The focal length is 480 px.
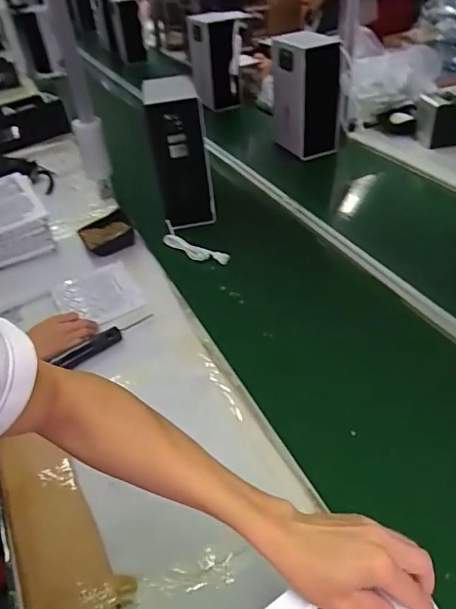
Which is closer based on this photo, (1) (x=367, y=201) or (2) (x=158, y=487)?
(2) (x=158, y=487)

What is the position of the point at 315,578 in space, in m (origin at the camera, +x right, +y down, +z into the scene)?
(0.073, 0.226, 0.392)

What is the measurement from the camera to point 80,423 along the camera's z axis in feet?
1.43

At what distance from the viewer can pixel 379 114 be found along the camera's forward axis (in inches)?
72.30

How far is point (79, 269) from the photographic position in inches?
47.52

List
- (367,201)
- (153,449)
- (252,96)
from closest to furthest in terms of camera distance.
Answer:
(153,449)
(367,201)
(252,96)

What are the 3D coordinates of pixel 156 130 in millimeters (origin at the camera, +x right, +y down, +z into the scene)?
(-192, -466, 1275)

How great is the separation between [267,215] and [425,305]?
633 mm

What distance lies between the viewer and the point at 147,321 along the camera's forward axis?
1.02 metres

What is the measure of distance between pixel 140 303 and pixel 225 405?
0.36 m

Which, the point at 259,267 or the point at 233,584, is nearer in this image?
the point at 233,584

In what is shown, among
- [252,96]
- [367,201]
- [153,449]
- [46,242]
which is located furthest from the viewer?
[252,96]

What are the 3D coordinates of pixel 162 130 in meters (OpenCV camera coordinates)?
(-0.176, -0.466, 1.271)

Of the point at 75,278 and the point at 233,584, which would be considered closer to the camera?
the point at 233,584

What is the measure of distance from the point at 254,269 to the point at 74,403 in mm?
770

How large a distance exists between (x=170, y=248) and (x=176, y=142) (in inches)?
11.15

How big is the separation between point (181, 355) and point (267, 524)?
551mm

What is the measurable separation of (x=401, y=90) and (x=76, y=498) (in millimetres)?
1724

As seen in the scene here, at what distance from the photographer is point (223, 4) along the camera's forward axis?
2.31 meters

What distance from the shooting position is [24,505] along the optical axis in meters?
0.69

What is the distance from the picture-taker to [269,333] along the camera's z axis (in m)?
0.99

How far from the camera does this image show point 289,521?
419mm

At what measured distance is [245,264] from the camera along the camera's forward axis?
1.19 m
